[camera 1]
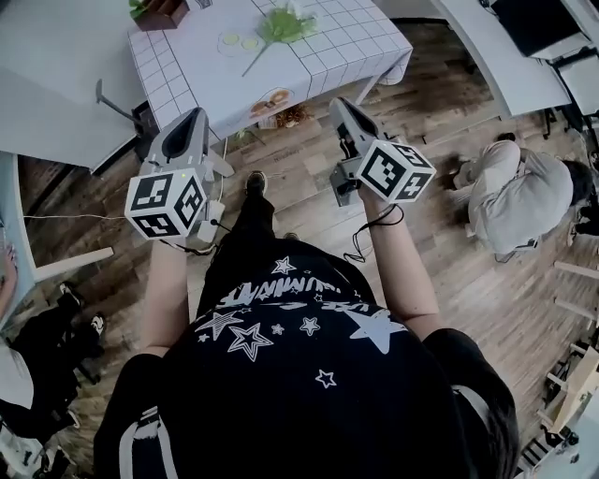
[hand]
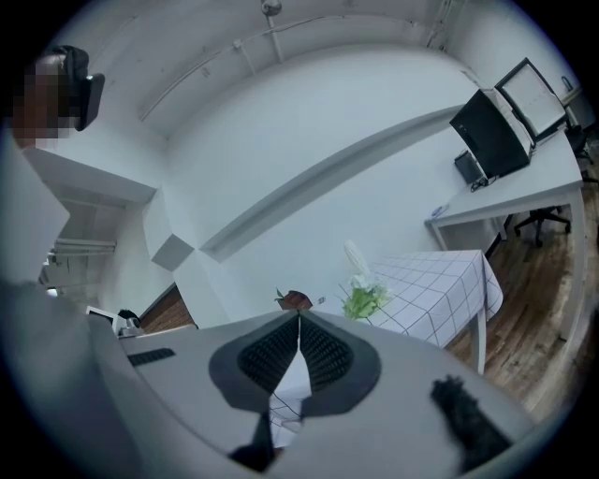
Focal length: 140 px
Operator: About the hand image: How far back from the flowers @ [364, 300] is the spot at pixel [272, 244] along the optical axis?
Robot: 61.8 centimeters
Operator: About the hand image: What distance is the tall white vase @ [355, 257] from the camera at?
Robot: 68.4 centimeters
